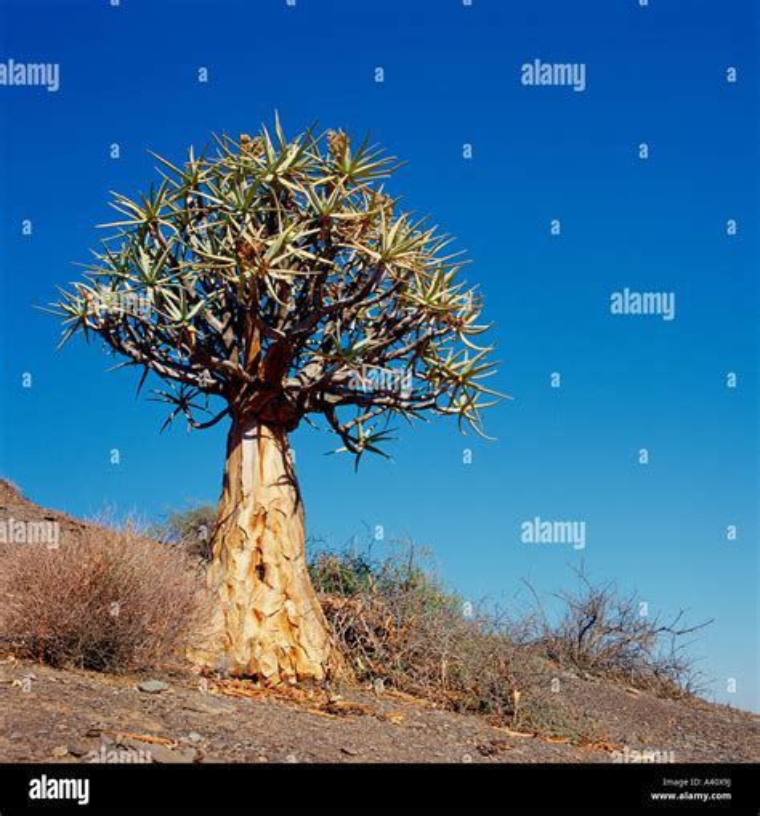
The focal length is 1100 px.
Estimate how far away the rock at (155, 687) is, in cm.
871.1
